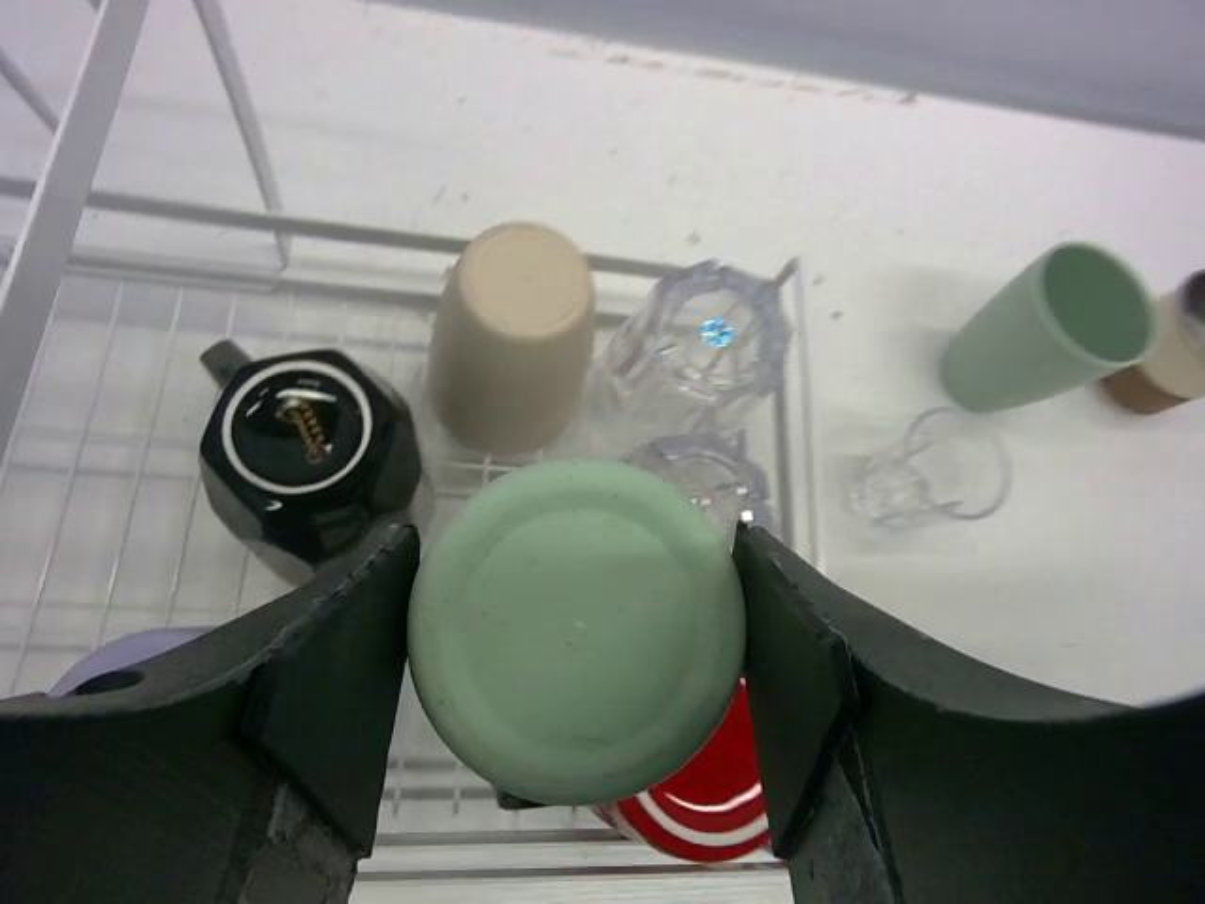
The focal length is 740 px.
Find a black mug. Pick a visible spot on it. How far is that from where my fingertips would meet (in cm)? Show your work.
Where the fingertips would meet: pixel (573, 579), depth ≈ 14.8 cm
Black mug: pixel (311, 456), depth ≈ 23.5 cm
Forward = object depth - fingertip depth = 23.5 - 14.8 = 8.7 cm
Right of the fingertips ≈ -8.9 cm
Down from the fingertips ≈ -2.5 cm
Distance = √(forward² + right² + down²) = √(8.7² + (-8.9)² + (-2.5)²) = 12.7 cm
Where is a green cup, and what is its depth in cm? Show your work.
Location: (1074, 319)
Opposite edges: (1018, 275), (1067, 389)
Size in pixels = √((1067 - 1018)² + (389 - 275)²) = 124 px
True size ≈ 7.2 cm
Depth = focal length × true size / size in pixels = 740 × 7.2 / 124 = 43.0 cm
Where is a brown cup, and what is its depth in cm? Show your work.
Location: (513, 339)
Opposite edges: (436, 325), (590, 352)
Size in pixels = √((590 - 436)² + (352 - 325)²) = 156 px
True size ≈ 6.3 cm
Depth = focal length × true size / size in pixels = 740 × 6.3 / 156 = 29.9 cm
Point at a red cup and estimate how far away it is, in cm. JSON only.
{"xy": [705, 814], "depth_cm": 25.4}
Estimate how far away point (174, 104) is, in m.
0.44
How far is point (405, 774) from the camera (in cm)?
35.5
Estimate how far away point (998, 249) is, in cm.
53.9
